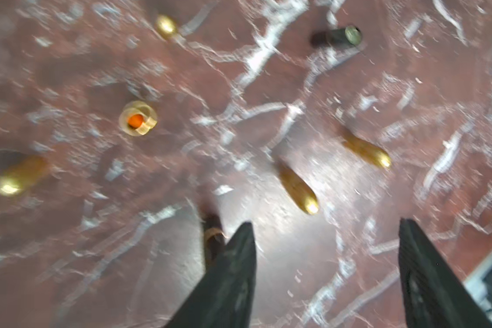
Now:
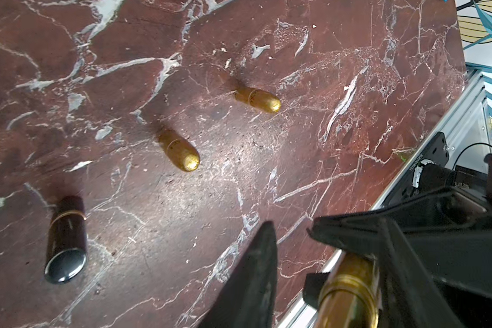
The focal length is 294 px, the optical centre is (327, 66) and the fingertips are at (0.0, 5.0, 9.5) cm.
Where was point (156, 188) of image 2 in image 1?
[274, 220]
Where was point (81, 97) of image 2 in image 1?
[232, 134]
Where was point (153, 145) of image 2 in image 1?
[276, 181]
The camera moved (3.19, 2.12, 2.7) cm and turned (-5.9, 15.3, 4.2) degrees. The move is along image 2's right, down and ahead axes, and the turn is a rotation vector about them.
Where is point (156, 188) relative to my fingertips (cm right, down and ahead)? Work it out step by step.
Match in image 1: (274, 220)
Lens distortion: small
With the camera's turn undone = (274, 220) rotated by (5.9, -15.3, -4.2) degrees = (203, 200)
Shift in x = 203 - 156 = 47 px
Pixels from centre = 203 - 327 = -124 px
Depth = (focal length · move right - pixels from centre · move ahead) / shift = (294 · 3.19 - (-124) · 2.7) / 47 = (937.86 - (-334.8)) / 47 = 1272.66 / 47 = 27.1 cm
Right of the camera ≈ -15.8 cm
Down from the camera ≈ 10.5 cm
From the fingertips = (right, down, depth) - fingertips = (-15.8, 10.5, 27.1) - (0.0, 5.0, 9.5) = (-15.8, 5.5, 17.6) cm
If I closed now, would that point be between the fingertips? no
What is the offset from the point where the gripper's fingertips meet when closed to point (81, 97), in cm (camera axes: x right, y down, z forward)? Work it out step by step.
Match in image 1: (232, 134)
Lens distortion: small
With the camera's turn undone = (232, 134) rotated by (5.9, -15.3, -4.2) degrees = (143, 120)
Shift in x = 143 - 81 = 62 px
Pixels from centre = 143 - 327 = -184 px
Depth = (focal length · move right - pixels from centre · move ahead) / shift = (294 · 3.19 - (-184) · 2.7) / 62 = (937.86 - (-496.8)) / 62 = 1434.66 / 62 = 23.1 cm
Right of the camera ≈ -19.4 cm
Down from the camera ≈ 2.3 cm
From the fingertips = (right, down, depth) - fingertips = (-19.4, 2.3, 23.1) - (0.0, 5.0, 9.5) = (-19.4, -2.7, 13.6) cm
If I closed now, would that point be between the fingertips? no
